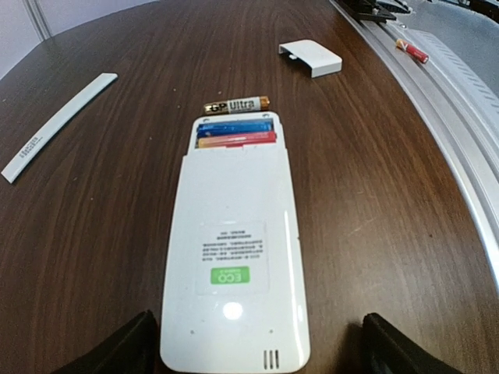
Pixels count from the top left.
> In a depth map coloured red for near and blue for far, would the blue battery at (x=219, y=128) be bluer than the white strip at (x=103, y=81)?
no
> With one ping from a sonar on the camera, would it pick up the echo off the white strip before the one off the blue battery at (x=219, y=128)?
no
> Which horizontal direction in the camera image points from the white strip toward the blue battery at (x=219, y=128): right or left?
right
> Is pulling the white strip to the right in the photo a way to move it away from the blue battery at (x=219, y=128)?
no
